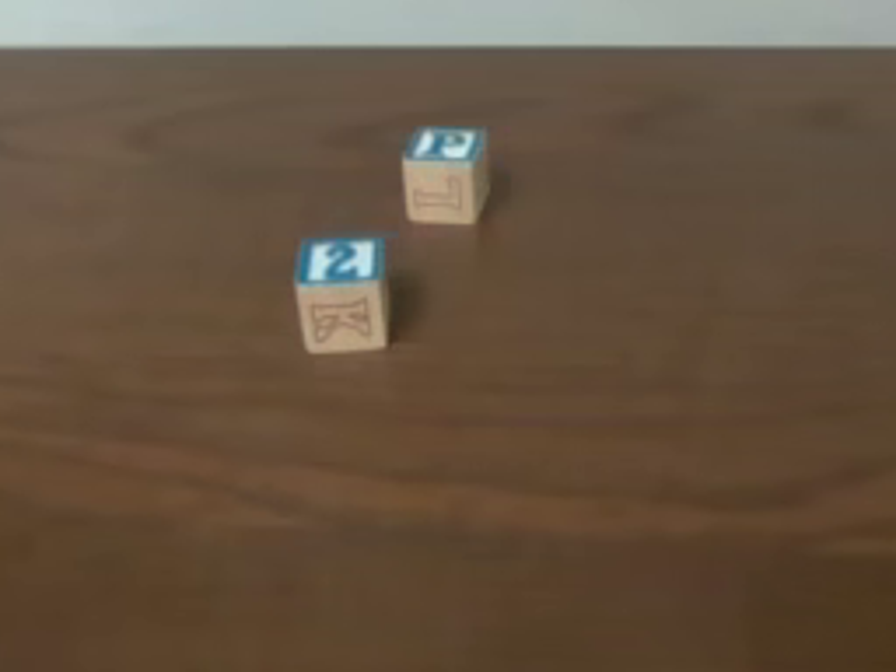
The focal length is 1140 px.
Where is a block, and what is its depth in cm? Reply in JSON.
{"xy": [344, 264], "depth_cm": 40.2}
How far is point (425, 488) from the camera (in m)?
0.35
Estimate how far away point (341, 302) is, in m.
0.40
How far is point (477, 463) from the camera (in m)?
0.36
